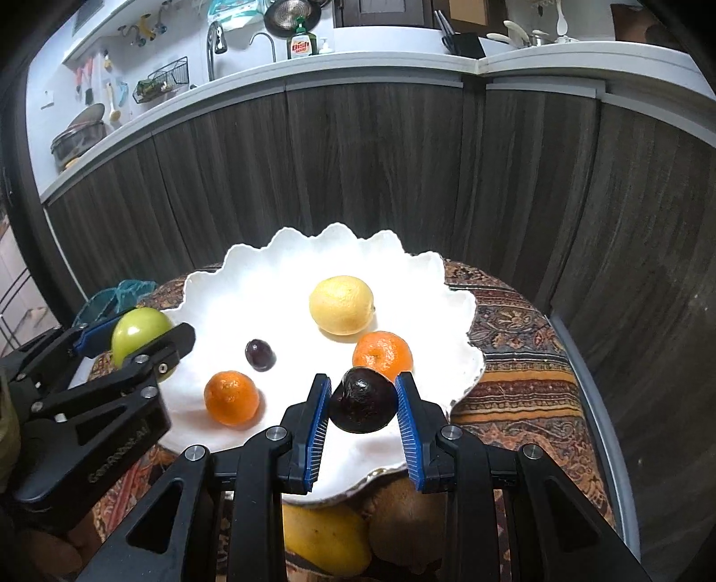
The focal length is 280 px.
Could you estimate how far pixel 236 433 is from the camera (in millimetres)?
192

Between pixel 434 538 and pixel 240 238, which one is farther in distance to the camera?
pixel 240 238

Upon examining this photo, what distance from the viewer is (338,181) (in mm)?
619

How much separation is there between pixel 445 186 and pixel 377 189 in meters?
0.17

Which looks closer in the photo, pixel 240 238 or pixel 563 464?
pixel 563 464

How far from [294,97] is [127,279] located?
92.5 cm

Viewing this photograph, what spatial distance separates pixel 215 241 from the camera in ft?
2.36

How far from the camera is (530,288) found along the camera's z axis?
1.342 ft

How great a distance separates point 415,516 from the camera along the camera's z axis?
4.42 inches

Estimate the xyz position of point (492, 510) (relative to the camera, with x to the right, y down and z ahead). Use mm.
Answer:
(28, 44, 44)

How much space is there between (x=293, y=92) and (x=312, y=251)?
1.474ft

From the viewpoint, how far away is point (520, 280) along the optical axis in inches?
17.51

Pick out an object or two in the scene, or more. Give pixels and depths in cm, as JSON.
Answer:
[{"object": "brown kiwi", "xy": [403, 519], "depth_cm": 11.3}, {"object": "small dark plum", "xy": [258, 355], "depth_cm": 23.3}, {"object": "yellow fruit", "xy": [327, 537], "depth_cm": 11.8}, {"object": "patterned cloth", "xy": [515, 385], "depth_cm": 21.9}, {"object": "lemon", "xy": [341, 305], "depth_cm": 23.5}, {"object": "dark purple-black fruit", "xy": [364, 405], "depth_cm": 10.1}]

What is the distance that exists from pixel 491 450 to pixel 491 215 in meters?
0.59

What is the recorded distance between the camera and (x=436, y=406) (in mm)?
92

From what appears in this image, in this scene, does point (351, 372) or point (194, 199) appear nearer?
point (351, 372)

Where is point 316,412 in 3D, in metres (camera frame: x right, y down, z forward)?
(-0.016, 0.035, 0.088)

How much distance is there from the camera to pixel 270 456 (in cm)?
6.4
